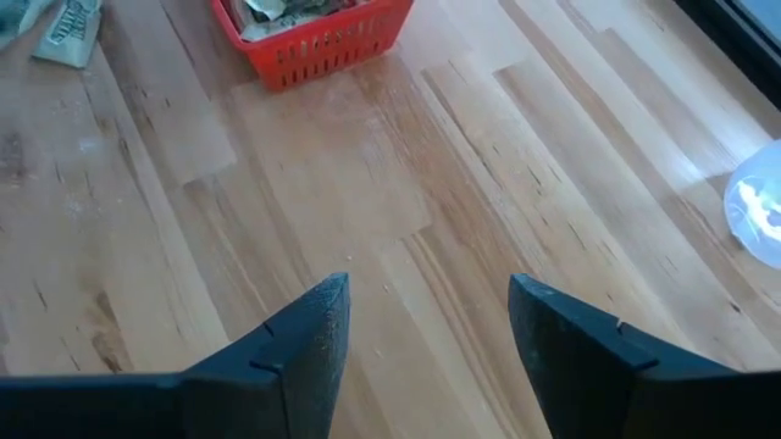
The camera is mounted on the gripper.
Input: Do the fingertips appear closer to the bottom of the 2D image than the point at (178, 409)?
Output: No.
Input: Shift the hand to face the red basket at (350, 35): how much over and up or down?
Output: Left: 0.038 meters, up: 0.077 meters.
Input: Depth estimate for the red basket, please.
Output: 0.235 meters.
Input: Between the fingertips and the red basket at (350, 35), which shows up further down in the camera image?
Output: The fingertips.
